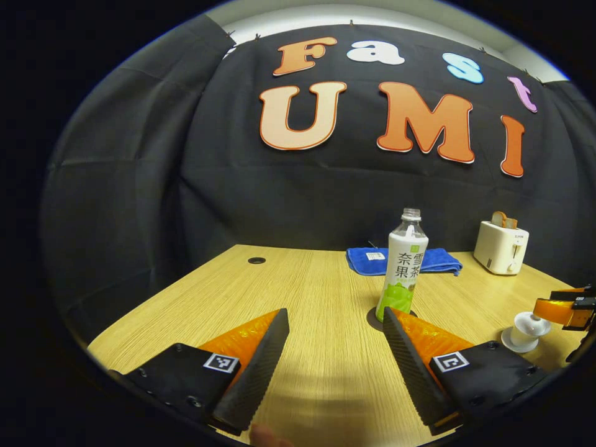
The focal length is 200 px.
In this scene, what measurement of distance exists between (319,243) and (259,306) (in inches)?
15.55

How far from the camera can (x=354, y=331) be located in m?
0.28

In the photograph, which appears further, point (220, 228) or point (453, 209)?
point (220, 228)

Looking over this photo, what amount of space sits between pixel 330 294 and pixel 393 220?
398 mm

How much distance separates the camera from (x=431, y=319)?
265 mm

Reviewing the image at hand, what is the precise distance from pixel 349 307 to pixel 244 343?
31.1 cm

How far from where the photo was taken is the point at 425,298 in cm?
34.1

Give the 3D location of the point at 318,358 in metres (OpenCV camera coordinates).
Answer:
(0.019, 0.217, 0.220)

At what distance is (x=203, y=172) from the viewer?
2.365 ft

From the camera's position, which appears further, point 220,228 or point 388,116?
point 220,228

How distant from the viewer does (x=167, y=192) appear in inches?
26.91

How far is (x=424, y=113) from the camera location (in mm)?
507

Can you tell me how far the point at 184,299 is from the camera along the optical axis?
0.36m

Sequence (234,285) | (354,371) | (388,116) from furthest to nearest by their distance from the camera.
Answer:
1. (388,116)
2. (234,285)
3. (354,371)

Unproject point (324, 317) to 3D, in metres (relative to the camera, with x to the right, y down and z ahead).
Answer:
(0.042, 0.195, 0.324)

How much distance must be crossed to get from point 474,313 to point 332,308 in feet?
1.00

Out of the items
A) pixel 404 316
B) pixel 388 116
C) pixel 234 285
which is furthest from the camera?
pixel 388 116

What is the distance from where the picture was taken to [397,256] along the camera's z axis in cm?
25.3

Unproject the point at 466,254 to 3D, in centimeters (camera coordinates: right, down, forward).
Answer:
(68.0, 14.3, 58.7)

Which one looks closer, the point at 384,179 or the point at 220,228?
the point at 384,179

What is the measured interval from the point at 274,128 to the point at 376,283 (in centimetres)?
65.8

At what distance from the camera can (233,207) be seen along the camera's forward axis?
0.73m

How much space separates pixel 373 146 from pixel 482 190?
1.624ft
